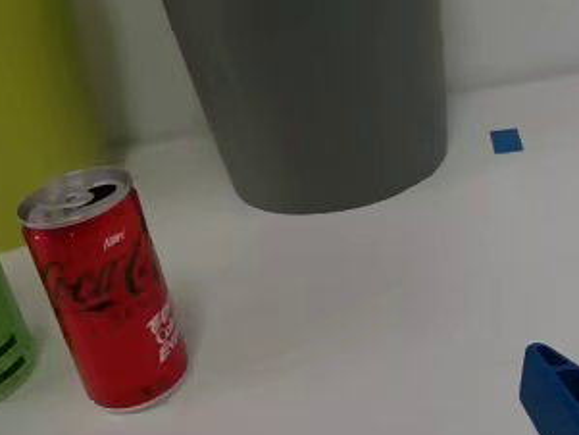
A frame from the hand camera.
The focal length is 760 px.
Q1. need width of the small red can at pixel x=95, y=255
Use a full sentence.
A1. From the image, the width of the small red can at pixel x=95, y=255 is estimated at 0.05 m.

